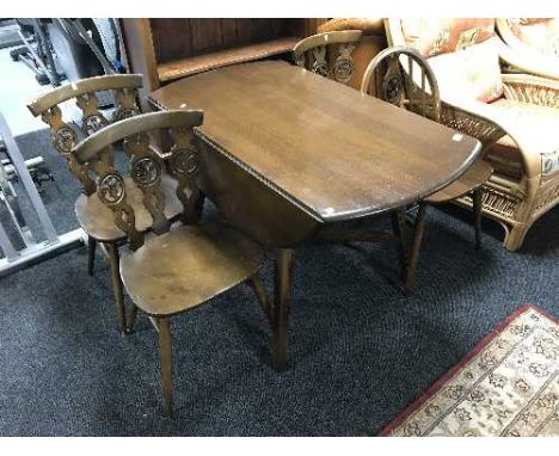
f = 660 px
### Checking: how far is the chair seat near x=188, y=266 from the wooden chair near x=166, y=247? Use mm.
About 115 mm, straight-line.

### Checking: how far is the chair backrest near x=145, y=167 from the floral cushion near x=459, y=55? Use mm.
About 1531 mm, straight-line.

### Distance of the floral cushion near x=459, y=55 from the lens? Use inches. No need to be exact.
109 in from the camera.

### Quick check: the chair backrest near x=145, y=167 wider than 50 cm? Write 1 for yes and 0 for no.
0

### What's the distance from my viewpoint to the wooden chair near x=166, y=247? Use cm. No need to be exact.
The depth is 200 cm.

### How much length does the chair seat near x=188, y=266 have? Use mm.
That's around 411 mm.

